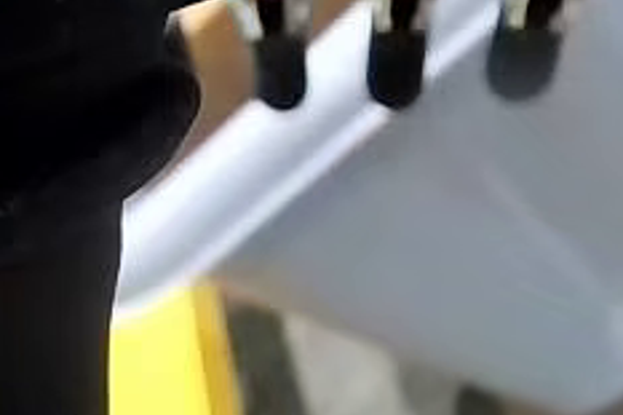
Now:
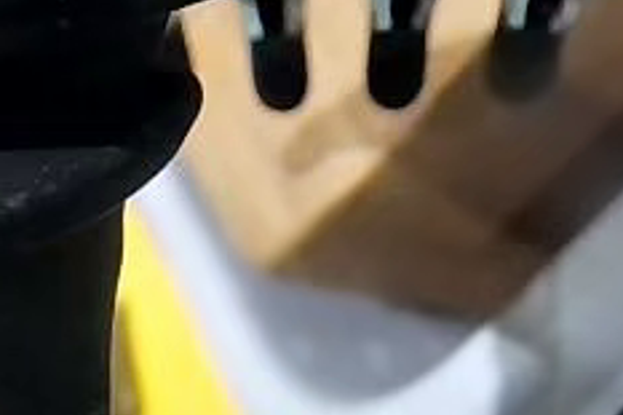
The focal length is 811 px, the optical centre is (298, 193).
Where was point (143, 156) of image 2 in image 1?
on the gripper
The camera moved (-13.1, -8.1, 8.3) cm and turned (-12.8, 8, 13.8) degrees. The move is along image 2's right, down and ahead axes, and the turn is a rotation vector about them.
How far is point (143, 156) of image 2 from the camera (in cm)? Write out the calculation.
Same point in image 1: it moves with the camera, so can't triangulate
Estimated depth ≈ 6.4 cm
